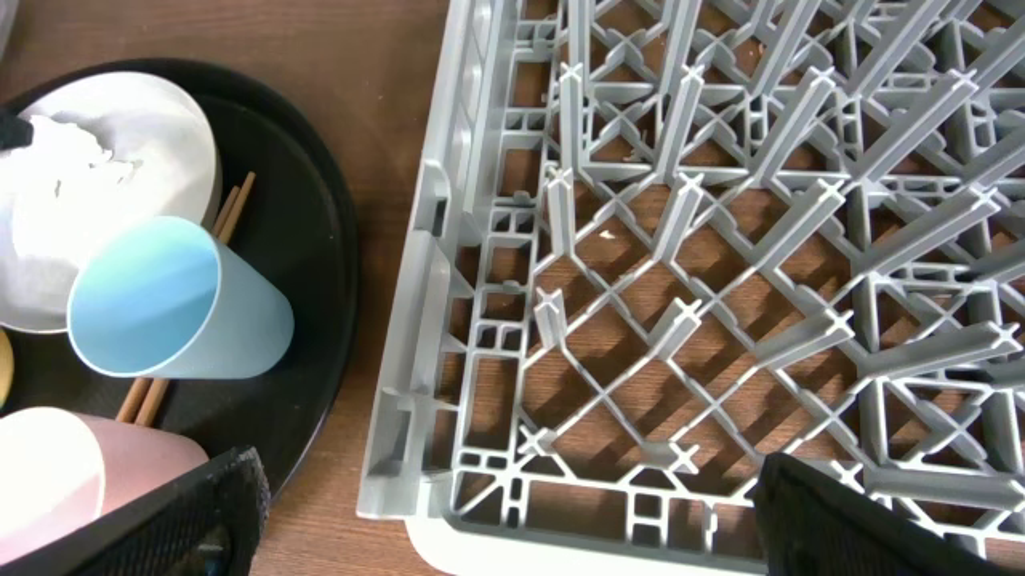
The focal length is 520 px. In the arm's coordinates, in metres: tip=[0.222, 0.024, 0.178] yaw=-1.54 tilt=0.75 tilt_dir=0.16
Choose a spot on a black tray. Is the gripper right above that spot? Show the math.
Black tray: pixel (265, 413)
Where the gripper would land: (551, 464)
Gap right in the image ≈ -0.165 m
Gap up in the image ≈ 0.026 m
Image right, in the arm's axes = (cos(yaw), sin(yaw)) = (cos(-1.54), sin(-1.54)) = (0.031, -1.000)
Image up, in the arm's axes = (-sin(yaw), cos(yaw)) = (1.000, 0.031)
Move = gap right · image right + gap up · image up = -0.165 · (0.031, -1.000) + 0.026 · (1.000, 0.031) = (0.021, 0.166) m
Goal = tip + move = (0.222, 0.024) + (0.021, 0.166) = (0.243, 0.190) m
Distance to move = √(0.021² + 0.166²) = 0.167 m
Lined up (within 0.02 m)? 0.167 ≥ 0.02, so no
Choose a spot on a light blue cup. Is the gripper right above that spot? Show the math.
Light blue cup: pixel (180, 314)
Where the gripper would land: (551, 464)
Gap right in the image ≈ -0.201 m
Gap up in the image ≈ 0.076 m
Image right, in the arm's axes = (cos(yaw), sin(yaw)) = (cos(-1.54), sin(-1.54)) = (0.031, -1.000)
Image up, in the arm's axes = (-sin(yaw), cos(yaw)) = (1.000, 0.031)
Move = gap right · image right + gap up · image up = -0.201 · (0.031, -1.000) + 0.076 · (1.000, 0.031) = (0.070, 0.203) m
Goal = tip + move = (0.222, 0.024) + (0.070, 0.203) = (0.292, 0.227) m
Distance to move = √(0.070² + 0.203²) = 0.215 m
Lined up (within 0.02 m)? 0.215 ≥ 0.02, so no
